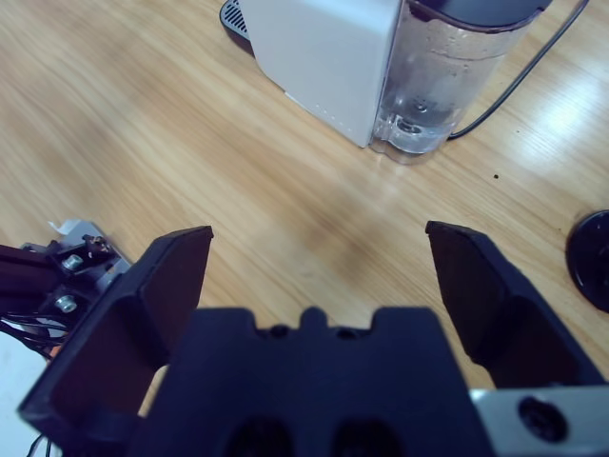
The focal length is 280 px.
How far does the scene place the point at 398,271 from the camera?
0.292m

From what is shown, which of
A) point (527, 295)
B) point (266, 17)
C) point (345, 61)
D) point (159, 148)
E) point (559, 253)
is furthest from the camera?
point (159, 148)

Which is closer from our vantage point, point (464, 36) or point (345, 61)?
point (464, 36)

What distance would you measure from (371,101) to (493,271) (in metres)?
0.218

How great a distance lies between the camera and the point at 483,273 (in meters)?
0.081

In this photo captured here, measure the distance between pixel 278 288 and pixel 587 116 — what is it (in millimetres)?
406

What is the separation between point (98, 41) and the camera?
1.275ft

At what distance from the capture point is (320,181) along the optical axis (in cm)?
32.0

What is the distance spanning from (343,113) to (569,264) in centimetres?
27.5

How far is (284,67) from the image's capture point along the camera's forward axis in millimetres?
304

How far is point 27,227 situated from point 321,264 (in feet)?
1.170

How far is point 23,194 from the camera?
0.342m

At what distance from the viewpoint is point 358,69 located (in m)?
0.230

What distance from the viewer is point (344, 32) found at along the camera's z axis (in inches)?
8.24

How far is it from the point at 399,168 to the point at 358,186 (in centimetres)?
5.0

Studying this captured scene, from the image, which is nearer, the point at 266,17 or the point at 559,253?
the point at 266,17

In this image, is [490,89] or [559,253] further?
[490,89]

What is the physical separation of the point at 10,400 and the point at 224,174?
339mm

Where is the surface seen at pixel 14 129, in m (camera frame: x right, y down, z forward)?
(-0.403, -0.154, 0.366)

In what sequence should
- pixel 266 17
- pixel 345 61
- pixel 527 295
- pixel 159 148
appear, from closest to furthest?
pixel 527 295 → pixel 345 61 → pixel 266 17 → pixel 159 148

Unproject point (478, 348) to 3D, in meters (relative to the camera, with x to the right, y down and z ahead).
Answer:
(0.049, 0.031, 0.082)

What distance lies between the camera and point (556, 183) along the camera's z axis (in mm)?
302

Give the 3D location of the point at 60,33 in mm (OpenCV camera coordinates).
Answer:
(-374, -310, 399)
